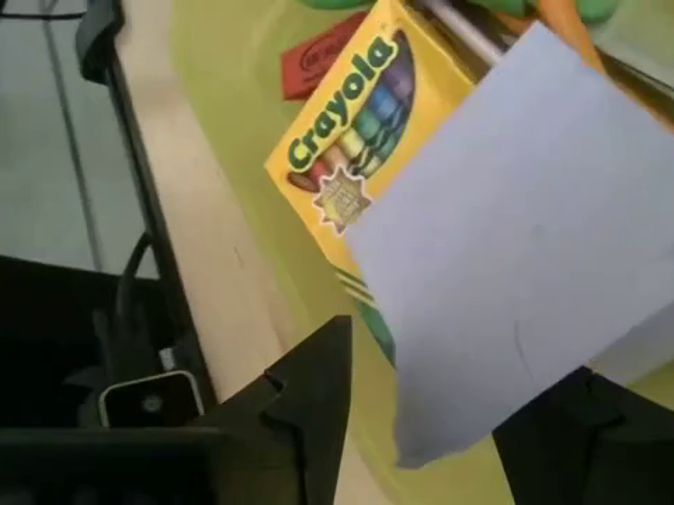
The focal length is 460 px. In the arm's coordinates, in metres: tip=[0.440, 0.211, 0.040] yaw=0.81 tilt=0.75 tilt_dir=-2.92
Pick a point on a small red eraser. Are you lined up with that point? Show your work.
Small red eraser: at (320, 56)
Where the gripper would land if lowered straight down: (416, 334)
Offset right in the picture ≈ -0.062 m
Offset up in the picture ≈ 0.096 m
Picture right, in the arm's axes = (cos(yaw), sin(yaw)) = (cos(0.81), sin(0.81)) = (0.689, 0.724)
Picture up, in the arm's axes = (-sin(yaw), cos(yaw)) = (-0.724, 0.689)
Move = offset right · picture right + offset up · picture up = -0.062 · (0.689, 0.724) + 0.096 · (-0.724, 0.689) = (-0.112, 0.021) m
Goal = tip + move = (0.440, 0.211) + (-0.112, 0.021) = (0.328, 0.232) m
Length of the move = √((-0.112)² + 0.021²) = 0.114 m
Lined up (within 0.02 m)? 0.114 ≥ 0.02, so no
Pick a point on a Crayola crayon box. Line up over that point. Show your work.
Crayola crayon box: at (353, 133)
Where the gripper would land if lowered straight down: (416, 334)
Offset right in the picture ≈ -0.030 m
Offset up in the picture ≈ 0.057 m
Picture right, in the arm's axes = (cos(yaw), sin(yaw)) = (cos(0.81), sin(0.81)) = (0.689, 0.724)
Picture up, in the arm's axes = (-sin(yaw), cos(yaw)) = (-0.724, 0.689)
Move = offset right · picture right + offset up · picture up = -0.030 · (0.689, 0.724) + 0.057 · (-0.724, 0.689) = (-0.062, 0.018) m
Goal = tip + move = (0.440, 0.211) + (-0.062, 0.018) = (0.378, 0.229) m
Length of the move = √((-0.062)² + 0.018²) = 0.065 m
Lined up before the move (within 0.02 m)? 0.065 ≥ 0.02, so no
